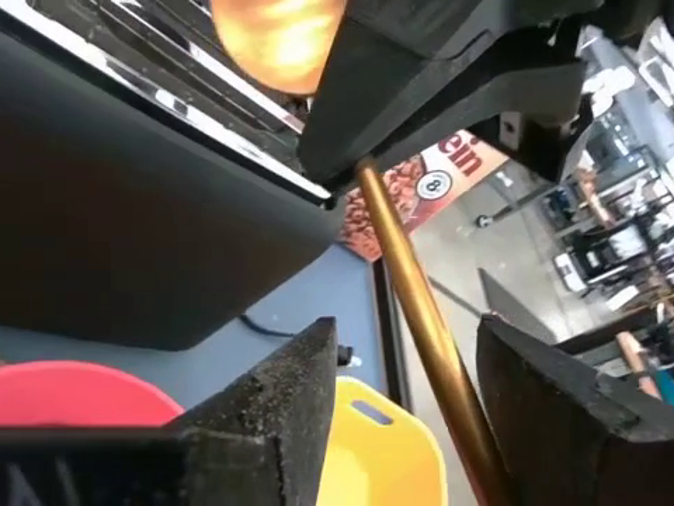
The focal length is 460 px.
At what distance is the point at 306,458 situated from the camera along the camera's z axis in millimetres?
75

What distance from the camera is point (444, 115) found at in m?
0.117

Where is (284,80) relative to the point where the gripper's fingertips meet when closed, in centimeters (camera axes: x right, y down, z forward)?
(-2.9, -6.2, 0.6)

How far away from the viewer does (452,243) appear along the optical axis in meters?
3.187

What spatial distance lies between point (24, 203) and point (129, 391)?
0.097 metres

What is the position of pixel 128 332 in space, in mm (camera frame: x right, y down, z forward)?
(-127, 49, 284)

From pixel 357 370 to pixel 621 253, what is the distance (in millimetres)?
5168

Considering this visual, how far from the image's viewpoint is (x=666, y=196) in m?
4.425

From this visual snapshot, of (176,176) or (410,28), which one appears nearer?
(410,28)

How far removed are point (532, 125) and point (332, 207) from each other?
11.2cm

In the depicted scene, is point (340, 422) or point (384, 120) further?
point (340, 422)

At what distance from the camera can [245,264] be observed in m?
0.244

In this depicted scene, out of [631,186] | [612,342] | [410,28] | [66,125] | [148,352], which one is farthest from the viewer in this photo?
[631,186]

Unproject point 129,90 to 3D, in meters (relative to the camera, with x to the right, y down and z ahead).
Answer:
(-0.075, -0.059, 0.168)

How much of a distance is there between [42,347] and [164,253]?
11.6 cm

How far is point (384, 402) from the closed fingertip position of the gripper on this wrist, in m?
0.270

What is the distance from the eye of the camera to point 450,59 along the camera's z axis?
0.333 feet

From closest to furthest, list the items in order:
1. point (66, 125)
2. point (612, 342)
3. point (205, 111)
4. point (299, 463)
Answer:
point (299, 463)
point (66, 125)
point (205, 111)
point (612, 342)

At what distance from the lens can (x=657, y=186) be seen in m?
4.456

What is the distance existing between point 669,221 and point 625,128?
3.428 ft

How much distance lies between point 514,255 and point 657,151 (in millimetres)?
1903

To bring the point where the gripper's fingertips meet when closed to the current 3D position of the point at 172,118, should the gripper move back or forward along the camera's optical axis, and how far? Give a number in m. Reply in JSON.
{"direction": "forward", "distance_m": 0.072}

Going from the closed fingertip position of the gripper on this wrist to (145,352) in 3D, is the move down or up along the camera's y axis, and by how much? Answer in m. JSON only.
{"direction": "down", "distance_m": 0.049}

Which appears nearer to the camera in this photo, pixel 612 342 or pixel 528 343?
pixel 528 343

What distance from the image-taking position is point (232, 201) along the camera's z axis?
203 millimetres

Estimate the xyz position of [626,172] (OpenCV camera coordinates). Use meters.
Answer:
(3.032, -0.844, 4.581)

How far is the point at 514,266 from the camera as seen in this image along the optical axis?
159.02 inches
